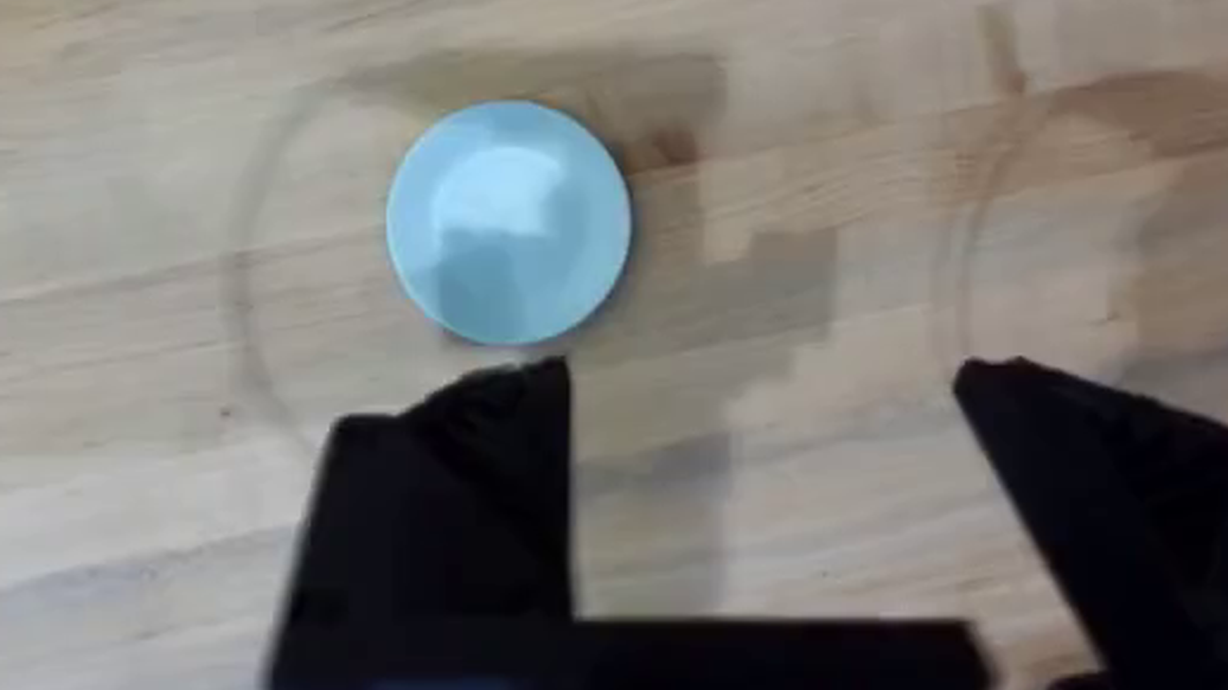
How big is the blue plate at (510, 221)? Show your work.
Actual size: about 11.8 cm
Opposite edges: (385, 222), (634, 222)
Size in pixels = 634 - 385 = 249 px
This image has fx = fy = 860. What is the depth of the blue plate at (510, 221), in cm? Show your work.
Depth = focal length * actual size / size in pixels = 860 * 11.8 / 249 = 40.8 cm
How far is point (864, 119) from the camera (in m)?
0.418
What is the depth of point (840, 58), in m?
0.413
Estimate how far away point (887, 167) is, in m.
0.423
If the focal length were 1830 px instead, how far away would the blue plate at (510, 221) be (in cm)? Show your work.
Depth = focal length * actual size / size in pixels = 1830 * 11.8 / 249 = 86.7 cm
